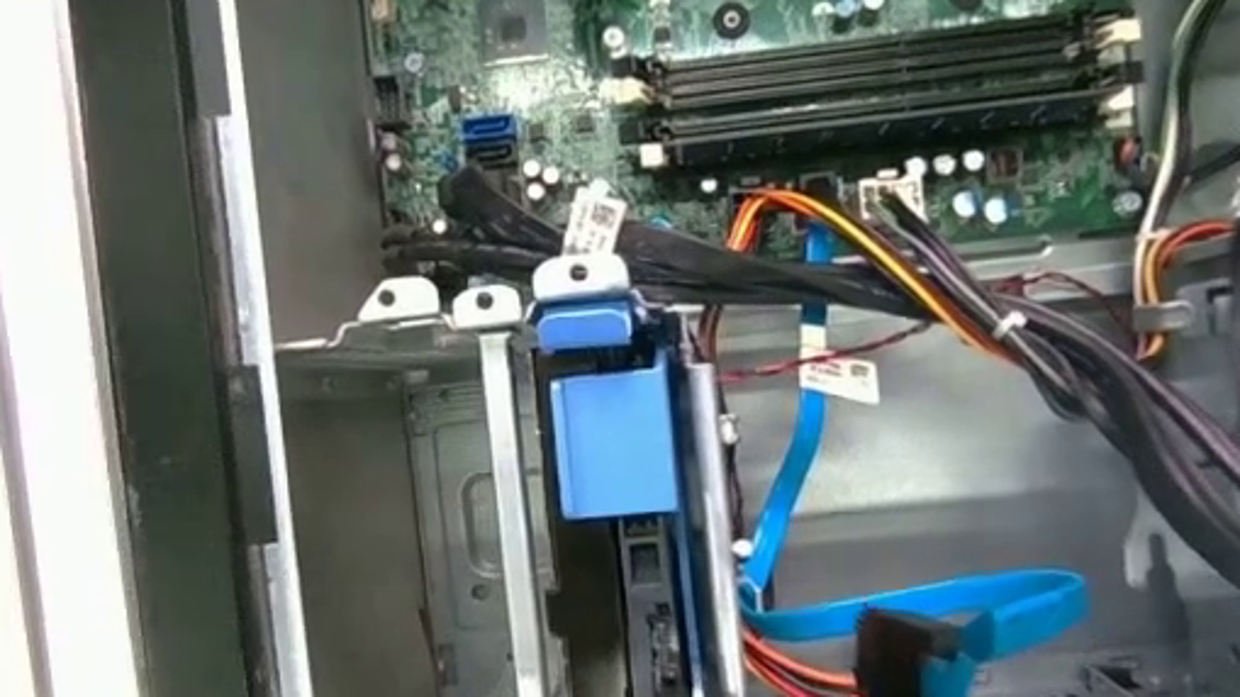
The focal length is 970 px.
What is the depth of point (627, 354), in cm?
18.4
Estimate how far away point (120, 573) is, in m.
0.350
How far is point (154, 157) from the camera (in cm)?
16.4
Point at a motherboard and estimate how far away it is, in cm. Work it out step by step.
Pixel: (678, 6)
Opposite edges: (369, 25), (1134, 25)
Size in the image = 1134 - 369 = 765 px
Real size ≈ 23.9 cm
Distance = focal length · real size / size in the image = 970 · 23.9 / 765 = 30.3 cm
